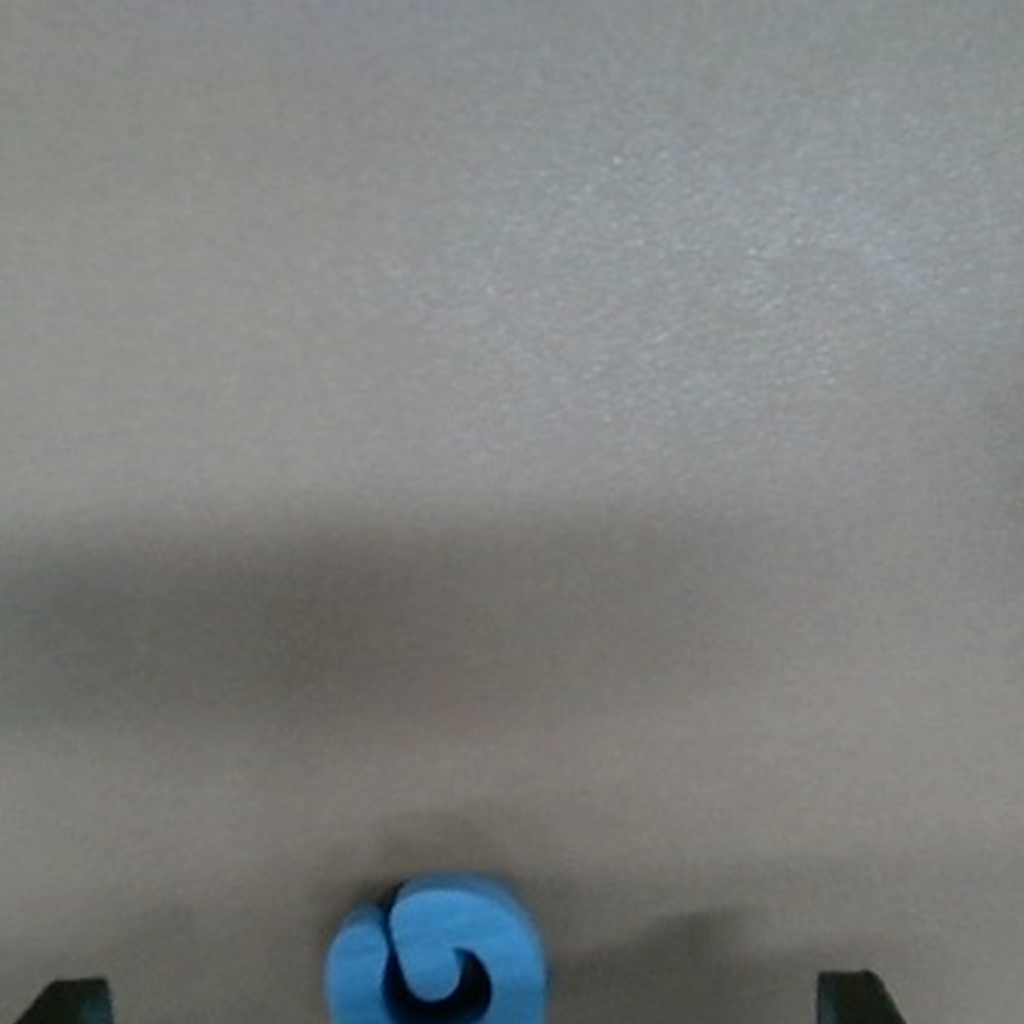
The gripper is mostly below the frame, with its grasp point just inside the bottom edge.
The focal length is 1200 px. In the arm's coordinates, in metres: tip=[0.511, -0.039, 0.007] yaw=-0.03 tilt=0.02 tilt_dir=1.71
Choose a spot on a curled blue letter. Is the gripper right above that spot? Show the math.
Curled blue letter: pixel (433, 988)
Spot straight below the gripper: (470, 978)
Offset right in the picture ≈ -0.006 m
Offset up in the picture ≈ -0.002 m
Picture right, in the arm's axes = (cos(yaw), sin(yaw)) = (cos(-0.03), sin(-0.03)) = (1.000, -0.030)
Picture up, in the arm's axes = (-sin(yaw), cos(yaw)) = (0.030, 1.000)
Move = offset right × picture right + offset up × picture up = -0.006 × (1.000, -0.030) + (-0.002) × (0.030, 1.000) = (-0.006, -0.002) m
Target = tip + move = (0.511, -0.039) + (-0.006, -0.002) = (0.505, -0.041) m
Distance to move = √((-0.006)² + (-0.002)²) = 0.006 m
Lined up (within 0.02 m)? 0.006 < 0.02, so yes
